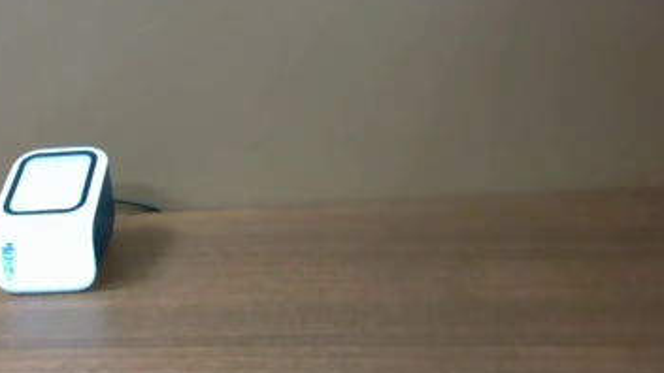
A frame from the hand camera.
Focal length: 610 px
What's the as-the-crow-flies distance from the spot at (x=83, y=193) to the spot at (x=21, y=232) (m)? 0.062m.
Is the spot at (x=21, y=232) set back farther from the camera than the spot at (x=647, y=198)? No.
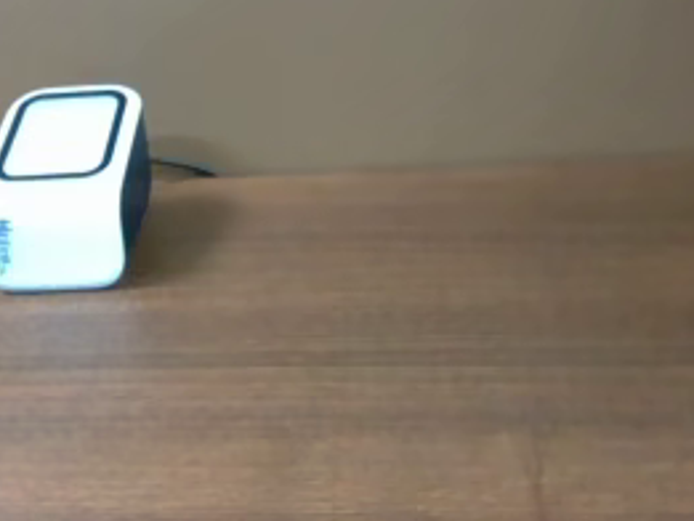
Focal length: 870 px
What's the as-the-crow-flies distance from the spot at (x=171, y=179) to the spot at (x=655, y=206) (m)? 0.343m.
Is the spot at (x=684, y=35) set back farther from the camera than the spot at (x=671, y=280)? Yes.
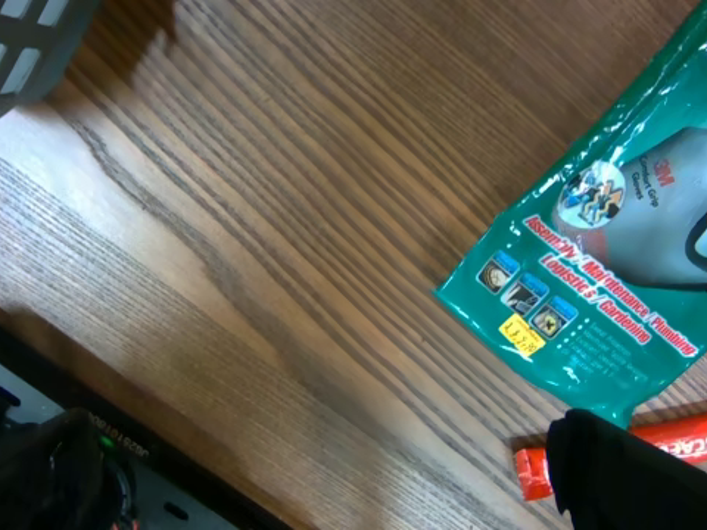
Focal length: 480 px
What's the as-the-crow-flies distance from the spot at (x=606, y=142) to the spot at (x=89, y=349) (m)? 0.290m.
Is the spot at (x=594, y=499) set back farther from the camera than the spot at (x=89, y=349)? No.
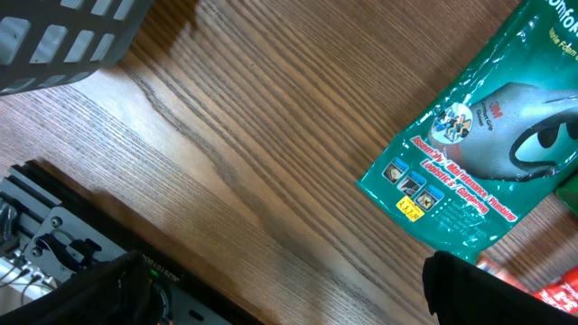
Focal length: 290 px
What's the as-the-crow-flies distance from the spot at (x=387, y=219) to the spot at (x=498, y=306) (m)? 0.205m.
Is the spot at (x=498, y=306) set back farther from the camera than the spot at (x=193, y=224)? No.
